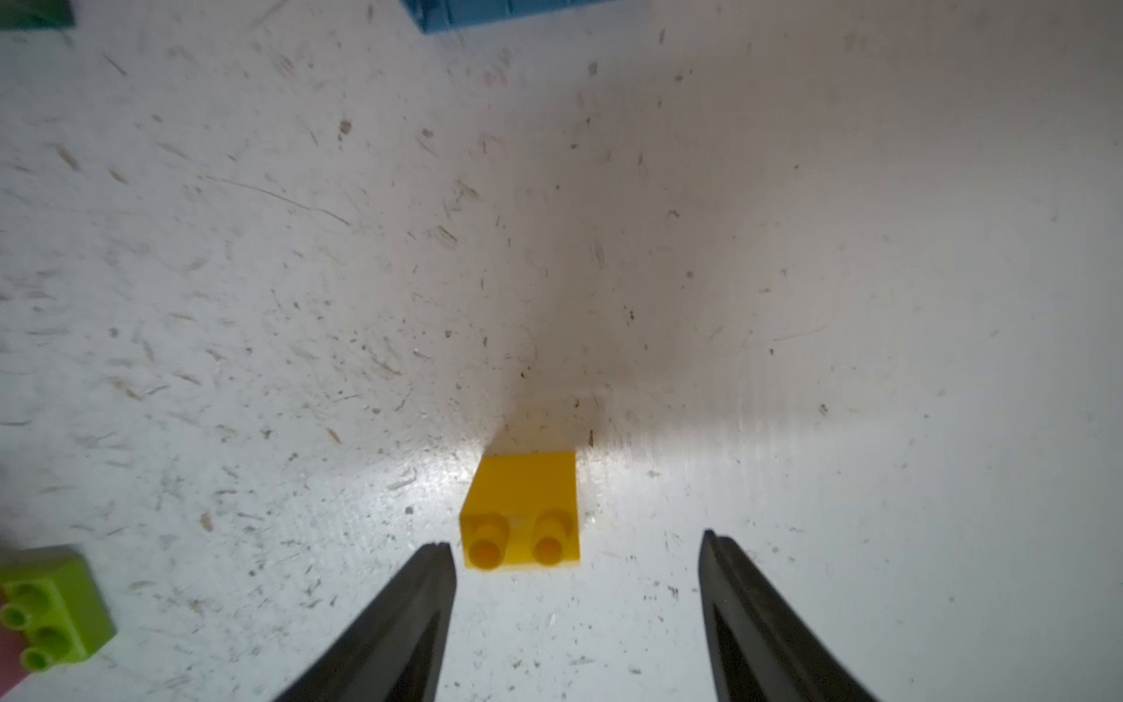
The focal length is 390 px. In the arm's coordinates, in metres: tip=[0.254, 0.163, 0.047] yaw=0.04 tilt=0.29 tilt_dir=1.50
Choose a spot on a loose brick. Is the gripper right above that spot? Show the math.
Loose brick: at (520, 512)
Going straight down, the gripper lands at: (571, 540)
Error right in the picture ≈ -0.015 m
Error up in the picture ≈ 0.005 m
Picture right, in the arm's axes = (cos(yaw), sin(yaw)) = (cos(0.04), sin(0.04)) = (0.999, 0.040)
Picture up, in the arm's axes = (-sin(yaw), cos(yaw)) = (-0.040, 0.999)
Move = error right * picture right + error up * picture up = -0.015 * (0.999, 0.040) + 0.005 * (-0.040, 0.999) = (-0.015, 0.004) m
New position = tip + move = (0.254, 0.163) + (-0.015, 0.004) = (0.239, 0.167) m
Distance to move = sqrt((-0.015)^2 + 0.004^2) = 0.016 m
Lined up (within 0.02 m)? 0.016 < 0.02, so yes
